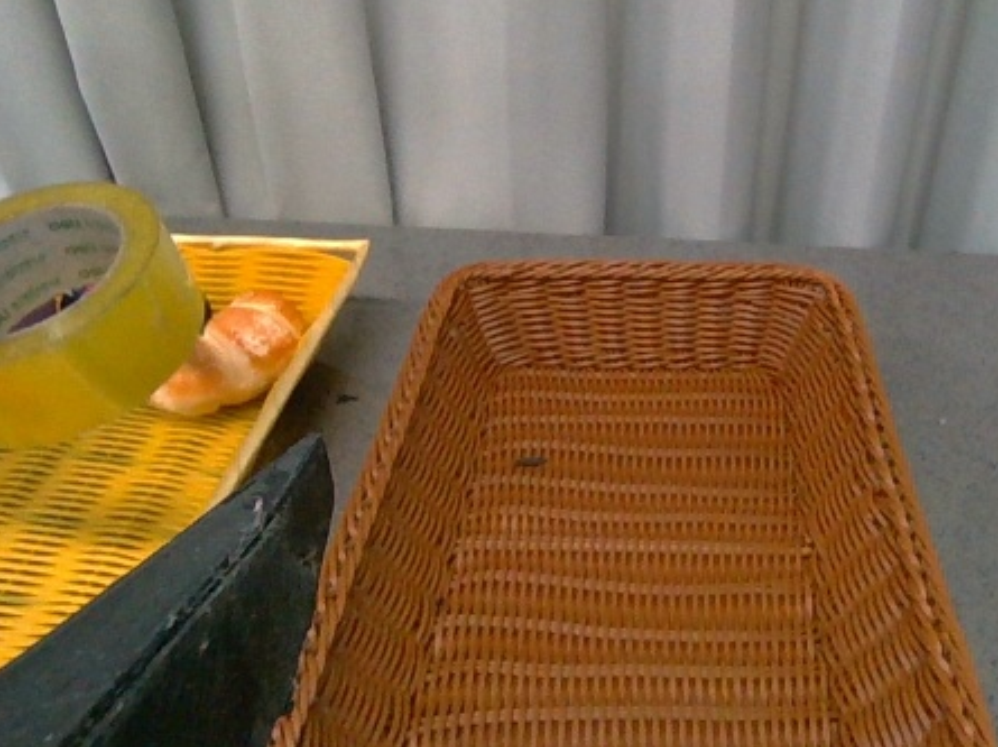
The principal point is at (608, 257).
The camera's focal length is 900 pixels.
1. How far is the tape from the fingertips along the camera's axes (x right, y down, z forward)? Express x, y, z in inches as the signed offset from the fingertips to it.
-8.2, 0.2, 8.4
